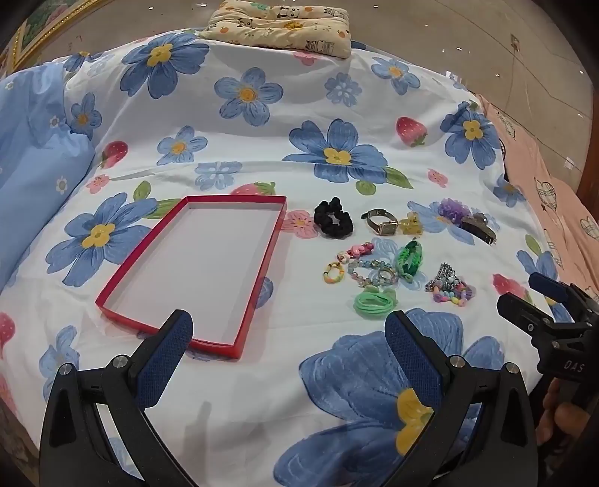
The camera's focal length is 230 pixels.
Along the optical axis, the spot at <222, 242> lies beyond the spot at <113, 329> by 14.2 centimetres.
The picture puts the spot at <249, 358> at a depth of 20.5 centimetres.
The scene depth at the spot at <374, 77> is 52.4 centimetres.
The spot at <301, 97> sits 54.4 centimetres from the camera.
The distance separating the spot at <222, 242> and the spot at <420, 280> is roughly 30.4 centimetres.
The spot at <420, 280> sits 28.8 centimetres from the camera.
